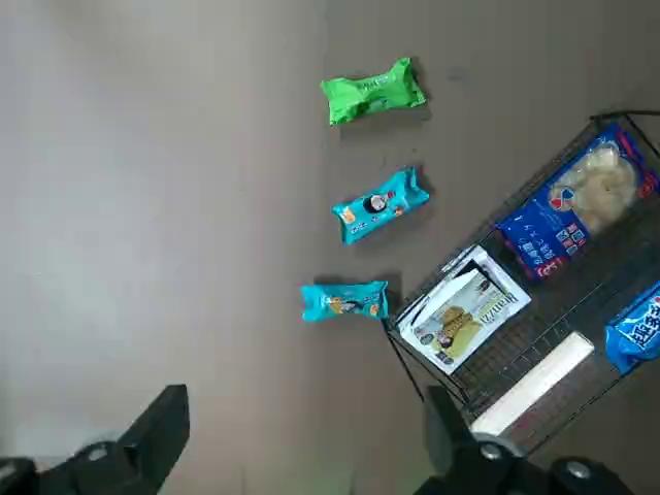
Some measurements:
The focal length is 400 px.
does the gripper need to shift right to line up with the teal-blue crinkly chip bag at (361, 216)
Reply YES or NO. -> YES
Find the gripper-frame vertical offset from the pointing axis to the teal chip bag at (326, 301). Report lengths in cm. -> down by 6.3 centimeters
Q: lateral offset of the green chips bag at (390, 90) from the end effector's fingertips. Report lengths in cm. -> right by 8.1 centimeters
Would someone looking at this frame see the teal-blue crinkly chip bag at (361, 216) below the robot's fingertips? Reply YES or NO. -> NO
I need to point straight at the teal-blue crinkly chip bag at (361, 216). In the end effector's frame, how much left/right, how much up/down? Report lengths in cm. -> right by 4.7 centimeters, up by 5.5 centimeters
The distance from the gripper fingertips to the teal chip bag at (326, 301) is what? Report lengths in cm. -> 39.4 centimeters
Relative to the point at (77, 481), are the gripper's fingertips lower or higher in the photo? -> higher
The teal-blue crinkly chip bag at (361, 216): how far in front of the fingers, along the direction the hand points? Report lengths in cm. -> 38.3 centimeters
